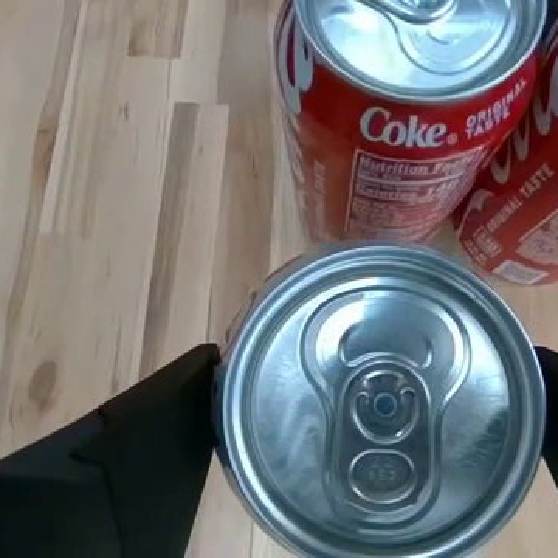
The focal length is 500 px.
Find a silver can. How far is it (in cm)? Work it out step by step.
Location: (380, 385)
Edges: (217, 399), (543, 399)
Size in pixels = 543 − 217 = 326 px
Physical size ≈ 5.8 cm
Distance = focal length × physical size / size in pixels = 500 × 5.8 / 326 = 8.9 cm
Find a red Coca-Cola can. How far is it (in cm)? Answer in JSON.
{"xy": [405, 72], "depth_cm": 10.3}
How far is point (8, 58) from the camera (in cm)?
40.1
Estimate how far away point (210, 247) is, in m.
0.370
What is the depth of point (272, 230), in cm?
37.4
